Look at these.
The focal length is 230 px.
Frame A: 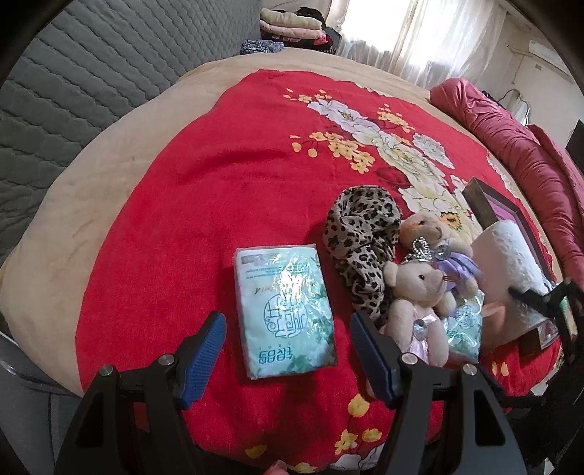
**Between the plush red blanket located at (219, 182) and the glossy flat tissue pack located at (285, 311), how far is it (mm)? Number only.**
146

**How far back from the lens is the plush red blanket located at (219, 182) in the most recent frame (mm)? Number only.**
202

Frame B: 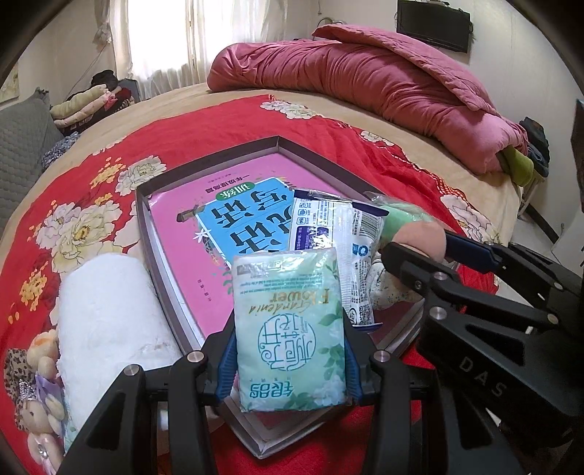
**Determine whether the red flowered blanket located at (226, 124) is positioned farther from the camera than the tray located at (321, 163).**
yes

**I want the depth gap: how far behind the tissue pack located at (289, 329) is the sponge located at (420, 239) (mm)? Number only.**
30

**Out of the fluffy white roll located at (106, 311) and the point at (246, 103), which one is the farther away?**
point at (246, 103)

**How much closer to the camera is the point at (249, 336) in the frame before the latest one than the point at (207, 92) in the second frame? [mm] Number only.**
729

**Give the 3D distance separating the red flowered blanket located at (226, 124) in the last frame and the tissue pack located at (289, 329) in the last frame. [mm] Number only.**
503

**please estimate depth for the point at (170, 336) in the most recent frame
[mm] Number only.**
113

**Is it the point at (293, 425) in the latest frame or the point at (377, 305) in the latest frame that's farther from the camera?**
point at (377, 305) in the latest frame

